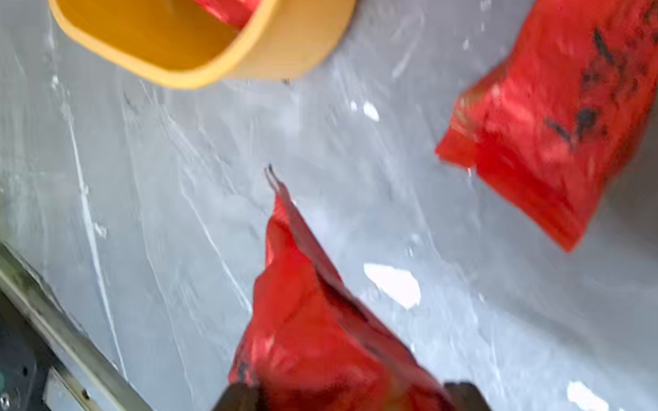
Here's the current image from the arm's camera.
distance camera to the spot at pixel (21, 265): 40.9 centimetres
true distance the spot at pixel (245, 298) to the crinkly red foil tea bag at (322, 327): 19.6 centimetres
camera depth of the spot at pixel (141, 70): 22.0 centimetres
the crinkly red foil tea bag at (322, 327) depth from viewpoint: 9.0 centimetres
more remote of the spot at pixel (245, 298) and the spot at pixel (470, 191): the spot at pixel (245, 298)
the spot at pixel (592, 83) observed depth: 15.5 centimetres
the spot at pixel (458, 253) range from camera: 21.6 centimetres
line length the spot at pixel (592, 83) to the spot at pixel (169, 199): 22.9 centimetres
